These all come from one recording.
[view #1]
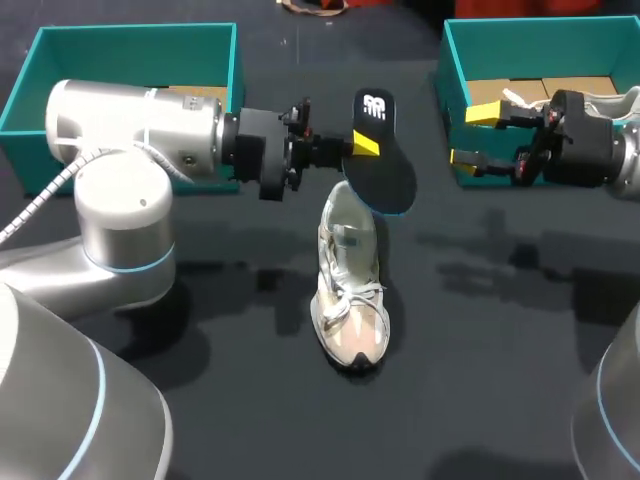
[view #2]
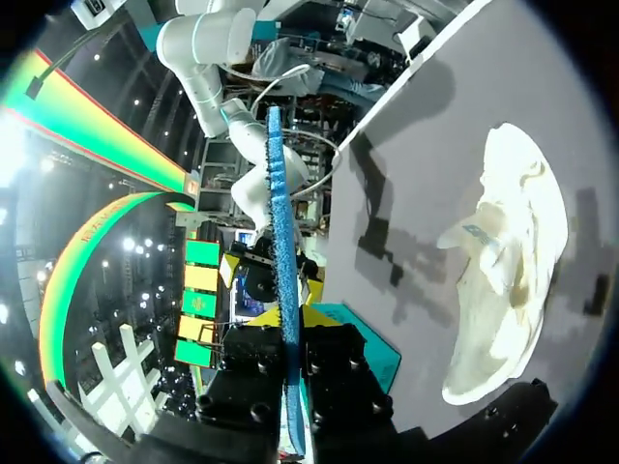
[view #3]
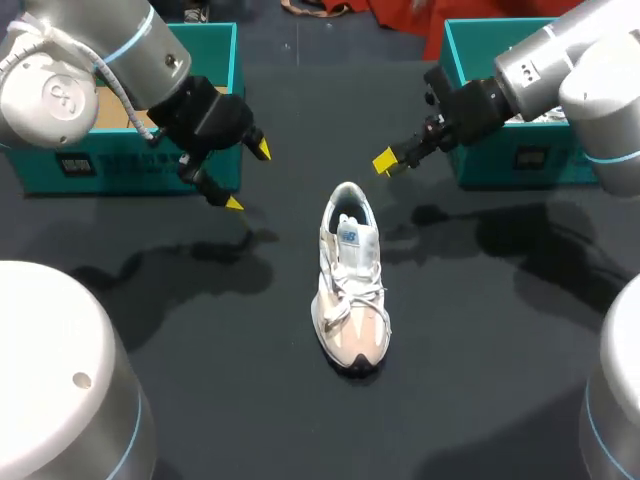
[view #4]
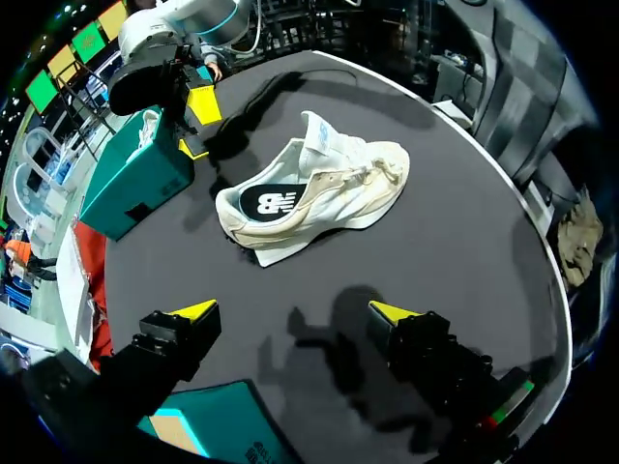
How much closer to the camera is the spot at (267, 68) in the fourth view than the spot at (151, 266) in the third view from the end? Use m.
3.85 metres
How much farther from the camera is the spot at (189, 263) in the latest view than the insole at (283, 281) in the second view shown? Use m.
0.23 metres
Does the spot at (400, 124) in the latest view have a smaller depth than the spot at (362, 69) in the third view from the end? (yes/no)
yes
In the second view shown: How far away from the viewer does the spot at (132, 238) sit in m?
approximately 3.67 metres
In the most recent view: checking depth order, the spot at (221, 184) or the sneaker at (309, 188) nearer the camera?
the sneaker at (309, 188)
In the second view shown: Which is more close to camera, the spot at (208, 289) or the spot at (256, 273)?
the spot at (256, 273)
